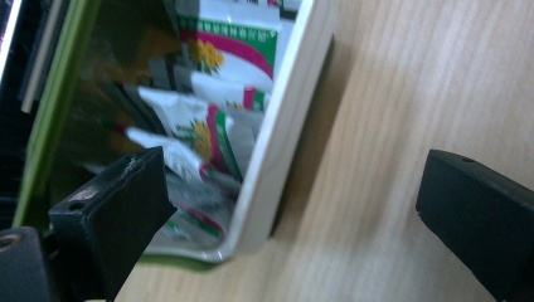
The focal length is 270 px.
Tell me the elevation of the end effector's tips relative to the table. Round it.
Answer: The fingertips are 5 centimetres off the table.
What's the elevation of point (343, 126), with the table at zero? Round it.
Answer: Measured up from the table, point (343, 126) is at 0 centimetres.
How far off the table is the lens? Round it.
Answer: The camera is 14 centimetres above the table.
